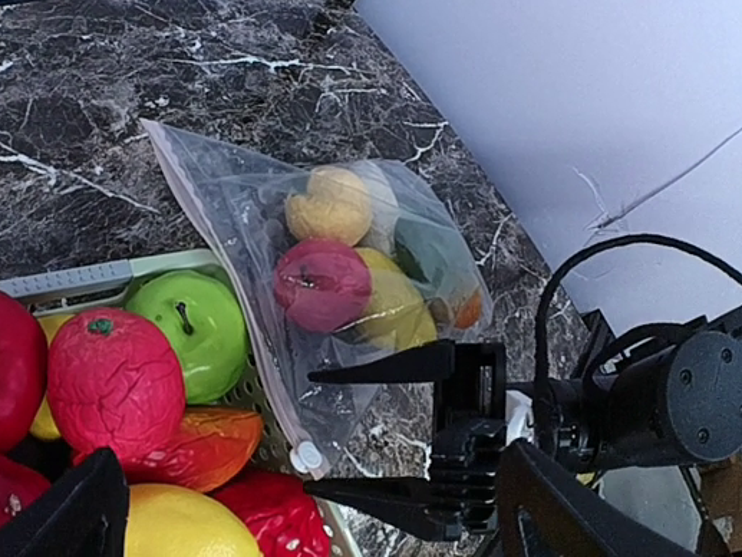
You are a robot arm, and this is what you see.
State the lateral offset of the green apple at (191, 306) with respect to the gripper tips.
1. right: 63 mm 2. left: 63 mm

2.

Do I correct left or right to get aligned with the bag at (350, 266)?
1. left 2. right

2.

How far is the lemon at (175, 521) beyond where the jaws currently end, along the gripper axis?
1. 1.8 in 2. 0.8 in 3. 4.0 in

1.

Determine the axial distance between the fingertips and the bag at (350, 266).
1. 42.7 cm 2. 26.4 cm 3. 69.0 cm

2.

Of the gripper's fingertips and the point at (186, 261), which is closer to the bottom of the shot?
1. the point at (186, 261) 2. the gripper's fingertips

2.

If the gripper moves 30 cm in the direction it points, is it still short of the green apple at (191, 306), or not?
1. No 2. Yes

1.

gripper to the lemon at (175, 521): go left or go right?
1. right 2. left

2.

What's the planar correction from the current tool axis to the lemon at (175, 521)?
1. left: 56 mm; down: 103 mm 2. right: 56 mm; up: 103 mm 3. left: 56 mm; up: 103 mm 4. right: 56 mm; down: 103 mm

1.

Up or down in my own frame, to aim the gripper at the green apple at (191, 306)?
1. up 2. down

2.

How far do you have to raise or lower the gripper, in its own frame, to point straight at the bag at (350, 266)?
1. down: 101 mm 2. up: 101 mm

1.

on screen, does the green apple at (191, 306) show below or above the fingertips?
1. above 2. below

1.

